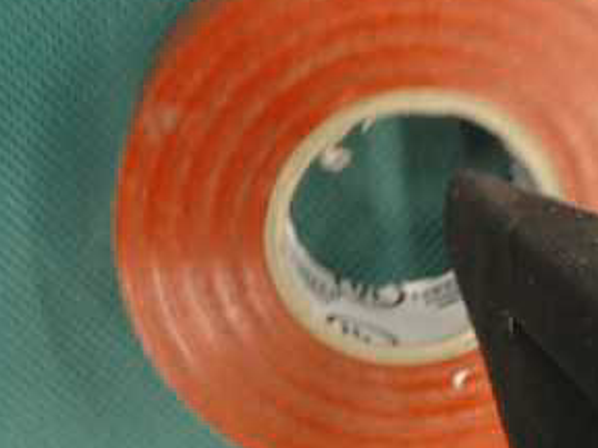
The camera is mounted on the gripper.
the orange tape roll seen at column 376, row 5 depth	15.4 cm
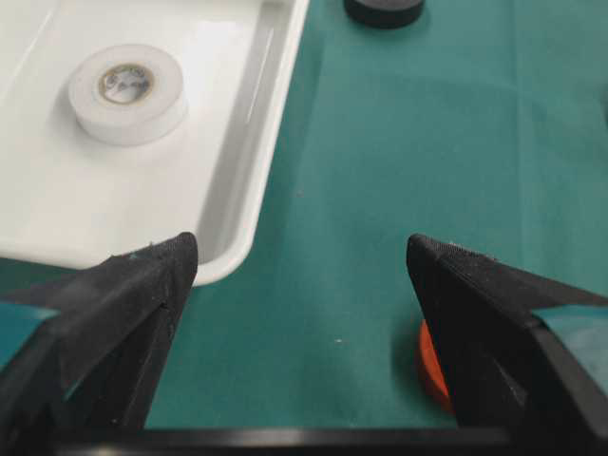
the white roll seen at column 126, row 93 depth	41.2 cm
